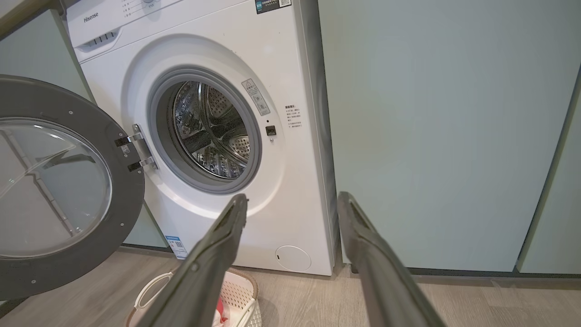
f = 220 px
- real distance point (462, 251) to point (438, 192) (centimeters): 18.5
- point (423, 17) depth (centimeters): 35.3
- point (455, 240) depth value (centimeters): 51.4
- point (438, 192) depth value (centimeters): 47.3
